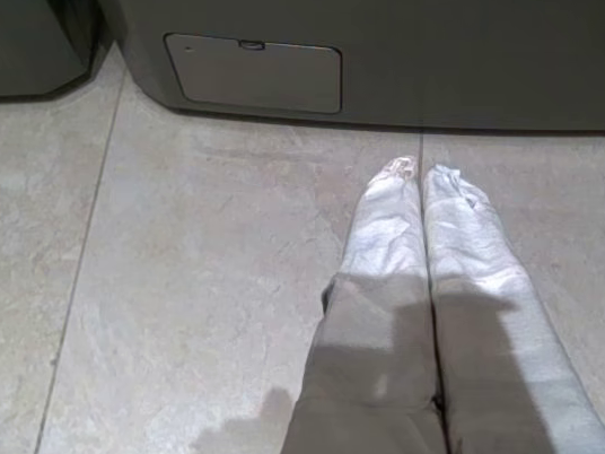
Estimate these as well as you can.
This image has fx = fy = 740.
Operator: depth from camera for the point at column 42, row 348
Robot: Estimated at 0.72 metres.
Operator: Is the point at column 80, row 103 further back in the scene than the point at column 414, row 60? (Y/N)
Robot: Y
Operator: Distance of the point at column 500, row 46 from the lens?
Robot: That's 0.63 metres.
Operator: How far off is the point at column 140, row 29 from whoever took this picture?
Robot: Depth: 0.67 metres.
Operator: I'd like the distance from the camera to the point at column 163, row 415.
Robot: Close to 0.69 metres.
